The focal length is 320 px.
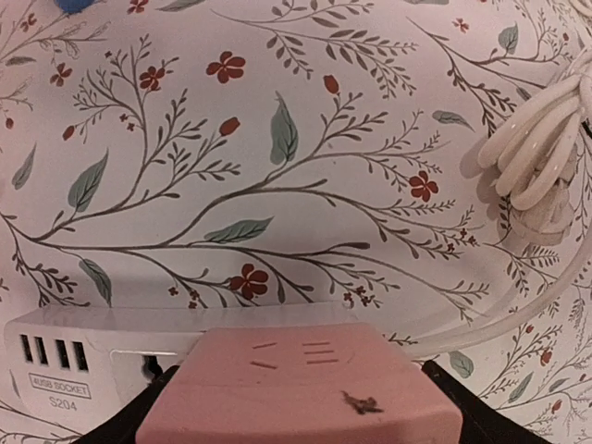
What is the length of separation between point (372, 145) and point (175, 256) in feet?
0.32

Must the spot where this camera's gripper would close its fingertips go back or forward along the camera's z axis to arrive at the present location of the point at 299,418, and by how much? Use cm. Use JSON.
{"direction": "back", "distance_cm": 3.9}

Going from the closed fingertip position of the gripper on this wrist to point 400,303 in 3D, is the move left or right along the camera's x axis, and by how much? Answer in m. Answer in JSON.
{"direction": "right", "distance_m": 0.045}

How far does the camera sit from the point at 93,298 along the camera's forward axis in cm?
12.4

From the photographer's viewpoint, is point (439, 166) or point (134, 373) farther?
point (439, 166)

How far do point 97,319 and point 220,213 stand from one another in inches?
2.79

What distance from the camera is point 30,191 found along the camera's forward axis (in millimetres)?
121

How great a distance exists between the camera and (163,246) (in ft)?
0.42

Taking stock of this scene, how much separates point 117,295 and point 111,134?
7.4 centimetres

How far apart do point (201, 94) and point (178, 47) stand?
0.03 metres

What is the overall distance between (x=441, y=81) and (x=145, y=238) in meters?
0.16

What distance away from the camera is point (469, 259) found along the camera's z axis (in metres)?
0.14

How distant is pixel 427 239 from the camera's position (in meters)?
0.14

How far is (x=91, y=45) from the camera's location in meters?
0.12

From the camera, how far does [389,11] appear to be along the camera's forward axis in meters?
0.14

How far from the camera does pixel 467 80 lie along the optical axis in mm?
139

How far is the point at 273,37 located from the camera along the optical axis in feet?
0.43

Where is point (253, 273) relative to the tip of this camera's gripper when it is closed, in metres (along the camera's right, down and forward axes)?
(-0.019, -0.030, 0.037)

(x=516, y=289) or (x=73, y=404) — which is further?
(x=516, y=289)

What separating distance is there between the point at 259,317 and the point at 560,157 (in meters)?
0.14

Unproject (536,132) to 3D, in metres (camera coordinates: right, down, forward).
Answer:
(0.106, -0.039, 0.109)

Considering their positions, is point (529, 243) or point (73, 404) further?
point (529, 243)

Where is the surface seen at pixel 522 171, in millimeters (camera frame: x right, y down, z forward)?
(96, -21, 110)

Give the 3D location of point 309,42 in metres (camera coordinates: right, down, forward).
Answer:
(0.006, -0.084, 0.132)

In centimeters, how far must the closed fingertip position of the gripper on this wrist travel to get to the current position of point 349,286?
5.2
